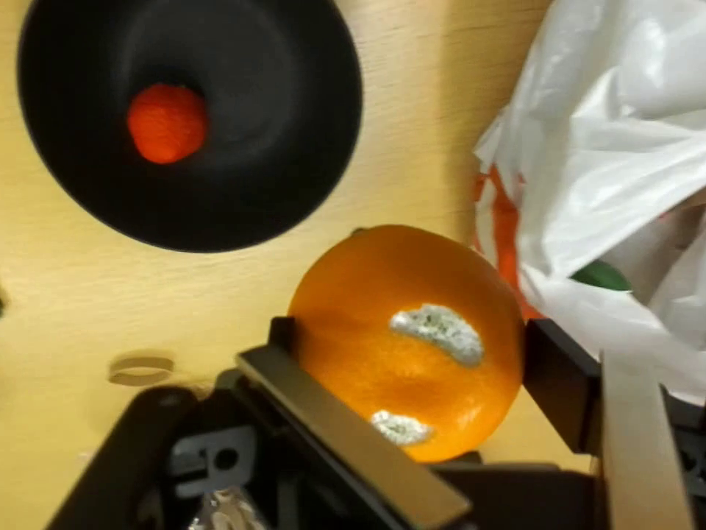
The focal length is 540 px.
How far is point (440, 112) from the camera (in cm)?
35.7
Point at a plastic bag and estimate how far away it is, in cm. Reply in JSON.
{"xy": [605, 188], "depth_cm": 23.1}
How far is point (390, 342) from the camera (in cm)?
14.0
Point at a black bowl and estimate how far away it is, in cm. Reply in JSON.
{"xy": [267, 165], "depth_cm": 35.2}
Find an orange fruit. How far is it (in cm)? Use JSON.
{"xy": [404, 342], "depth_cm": 13.9}
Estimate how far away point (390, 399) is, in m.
0.139
